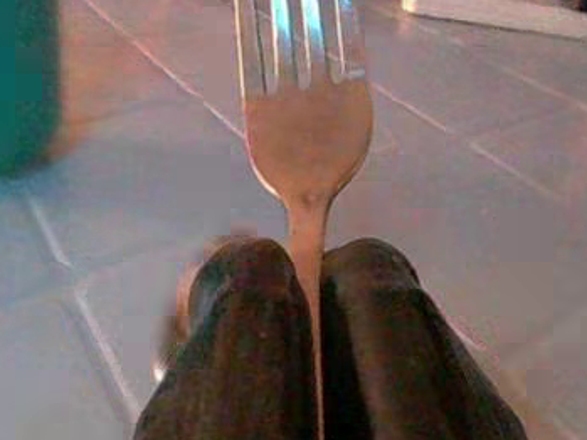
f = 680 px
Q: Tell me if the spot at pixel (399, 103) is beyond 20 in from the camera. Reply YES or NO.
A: NO
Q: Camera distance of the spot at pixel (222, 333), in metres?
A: 0.070 m
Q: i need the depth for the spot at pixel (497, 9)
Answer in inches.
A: 20.3 in
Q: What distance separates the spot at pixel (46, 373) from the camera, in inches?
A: 6.6 in
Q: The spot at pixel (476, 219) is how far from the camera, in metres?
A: 0.269 m
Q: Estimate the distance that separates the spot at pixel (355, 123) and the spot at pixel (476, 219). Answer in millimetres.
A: 163 mm
